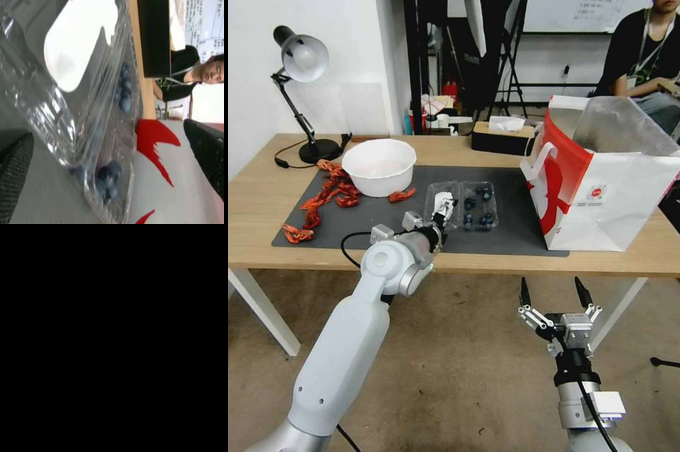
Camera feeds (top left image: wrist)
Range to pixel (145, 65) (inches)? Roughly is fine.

Depth: 22 inches.

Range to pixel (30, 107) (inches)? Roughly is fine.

Depth: 5 inches.

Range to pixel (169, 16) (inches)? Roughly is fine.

Depth: 19 inches.

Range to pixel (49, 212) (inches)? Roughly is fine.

Depth: 5 inches.

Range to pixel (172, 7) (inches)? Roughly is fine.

Depth: 21 inches.

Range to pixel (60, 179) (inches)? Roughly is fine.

Depth: 6 inches.

